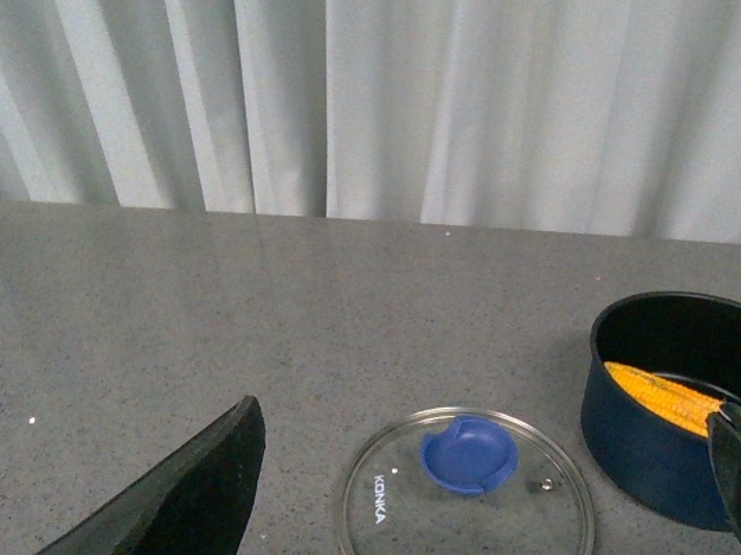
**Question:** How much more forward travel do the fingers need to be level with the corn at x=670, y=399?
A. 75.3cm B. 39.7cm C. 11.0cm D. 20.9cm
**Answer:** D

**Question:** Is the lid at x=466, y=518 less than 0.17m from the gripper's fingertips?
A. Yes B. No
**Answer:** B

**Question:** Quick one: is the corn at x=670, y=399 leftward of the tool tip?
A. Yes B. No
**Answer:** B

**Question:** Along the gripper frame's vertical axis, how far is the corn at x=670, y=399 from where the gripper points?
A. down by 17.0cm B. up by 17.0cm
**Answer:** A

